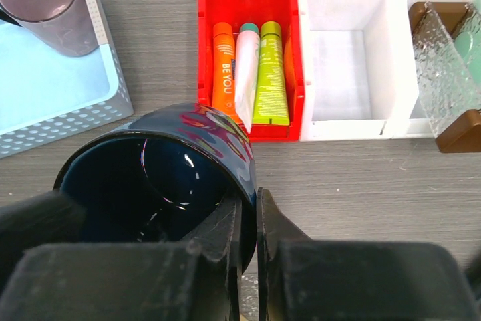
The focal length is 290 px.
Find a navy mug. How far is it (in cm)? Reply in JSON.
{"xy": [150, 177], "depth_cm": 18.3}
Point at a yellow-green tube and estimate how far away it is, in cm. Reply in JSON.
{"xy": [270, 105], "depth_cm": 35.7}
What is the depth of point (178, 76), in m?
0.407
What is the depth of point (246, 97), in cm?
33.6
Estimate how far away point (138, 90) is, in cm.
40.2
